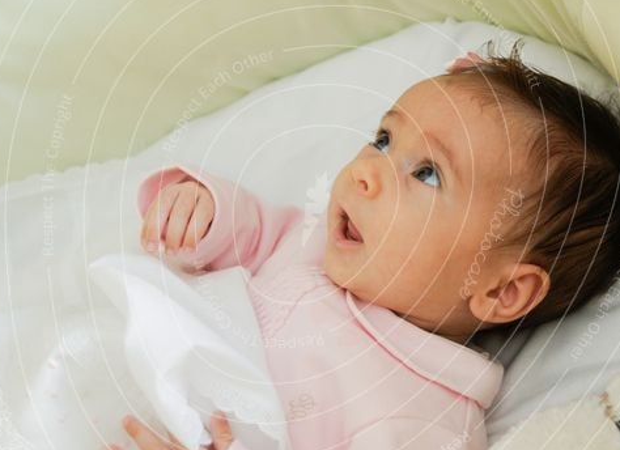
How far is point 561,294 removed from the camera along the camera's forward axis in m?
0.58

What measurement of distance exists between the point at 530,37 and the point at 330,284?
0.69 ft

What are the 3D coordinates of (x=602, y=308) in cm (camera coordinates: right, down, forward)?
(17, 5, 59)

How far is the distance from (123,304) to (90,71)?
0.57ft

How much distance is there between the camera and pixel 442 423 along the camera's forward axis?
57cm

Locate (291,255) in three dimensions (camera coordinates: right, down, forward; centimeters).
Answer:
(-1, 2, 62)

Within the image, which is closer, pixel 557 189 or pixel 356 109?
pixel 557 189

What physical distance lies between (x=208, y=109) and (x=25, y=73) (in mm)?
123

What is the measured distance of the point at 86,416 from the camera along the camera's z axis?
1.80 ft

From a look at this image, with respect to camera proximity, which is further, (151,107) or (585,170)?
(151,107)

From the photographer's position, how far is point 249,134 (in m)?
0.70

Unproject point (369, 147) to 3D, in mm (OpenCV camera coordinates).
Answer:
(35, -45, 611)

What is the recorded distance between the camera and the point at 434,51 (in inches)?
27.0

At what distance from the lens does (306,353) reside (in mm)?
582

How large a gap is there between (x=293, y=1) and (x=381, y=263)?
0.21 metres

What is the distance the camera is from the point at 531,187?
1.85 feet

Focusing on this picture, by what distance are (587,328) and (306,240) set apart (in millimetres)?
170

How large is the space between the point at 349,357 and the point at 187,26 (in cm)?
25

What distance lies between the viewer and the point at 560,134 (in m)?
0.57

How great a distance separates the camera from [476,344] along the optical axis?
614 millimetres

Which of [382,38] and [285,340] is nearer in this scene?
[285,340]
